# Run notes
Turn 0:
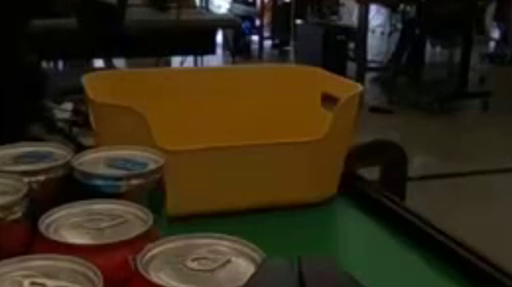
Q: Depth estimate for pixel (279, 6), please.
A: 5.355 m
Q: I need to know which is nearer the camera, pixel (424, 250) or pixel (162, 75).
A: Pixel (424, 250)
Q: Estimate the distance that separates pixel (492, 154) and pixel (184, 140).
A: 3.366 m
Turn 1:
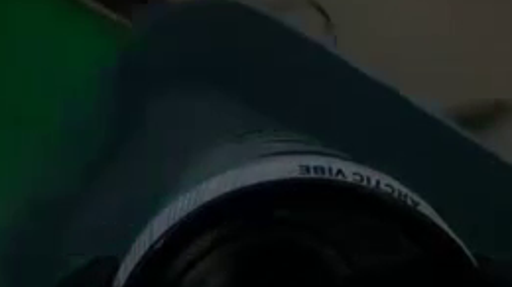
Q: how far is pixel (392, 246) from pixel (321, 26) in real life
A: 1.219 m
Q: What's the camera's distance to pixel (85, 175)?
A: 0.303 m
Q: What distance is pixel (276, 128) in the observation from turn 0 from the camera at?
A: 0.735 m
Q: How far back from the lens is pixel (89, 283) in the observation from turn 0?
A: 0.240 m
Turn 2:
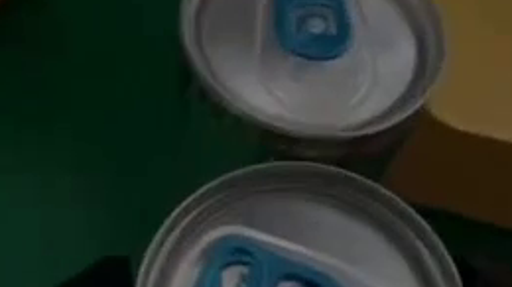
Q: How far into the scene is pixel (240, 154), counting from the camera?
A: 0.123 m
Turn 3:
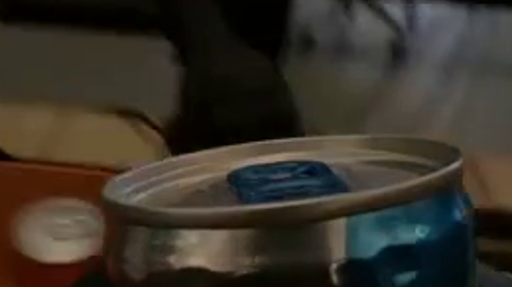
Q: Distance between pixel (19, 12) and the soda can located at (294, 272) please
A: 0.805 m
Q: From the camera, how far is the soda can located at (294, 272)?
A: 0.072 m
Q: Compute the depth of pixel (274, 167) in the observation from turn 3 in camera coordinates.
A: 0.102 m
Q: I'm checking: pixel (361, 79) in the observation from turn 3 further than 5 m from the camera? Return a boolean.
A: False
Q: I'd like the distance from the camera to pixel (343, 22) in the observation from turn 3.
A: 2.862 m
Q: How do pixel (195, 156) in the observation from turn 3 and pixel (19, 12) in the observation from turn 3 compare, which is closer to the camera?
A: Pixel (195, 156) in the observation from turn 3
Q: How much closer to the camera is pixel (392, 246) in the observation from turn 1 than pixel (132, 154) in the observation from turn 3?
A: 0.538 m
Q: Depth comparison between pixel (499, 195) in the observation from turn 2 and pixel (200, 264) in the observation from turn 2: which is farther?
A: Pixel (499, 195) in the observation from turn 2
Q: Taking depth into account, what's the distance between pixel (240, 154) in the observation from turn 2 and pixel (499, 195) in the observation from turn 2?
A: 0.131 m
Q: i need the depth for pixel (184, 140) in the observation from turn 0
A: 0.696 m
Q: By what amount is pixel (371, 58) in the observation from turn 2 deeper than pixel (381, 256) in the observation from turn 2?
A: 0.021 m
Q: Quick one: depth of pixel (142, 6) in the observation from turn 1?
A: 0.399 m
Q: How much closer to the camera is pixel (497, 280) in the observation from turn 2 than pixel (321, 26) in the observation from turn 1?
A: 1.185 m
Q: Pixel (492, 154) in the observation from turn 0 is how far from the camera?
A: 3.746 m
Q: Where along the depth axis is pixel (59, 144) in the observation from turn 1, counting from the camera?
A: 0.391 m
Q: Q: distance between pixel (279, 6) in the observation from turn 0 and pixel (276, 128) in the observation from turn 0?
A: 4.753 m
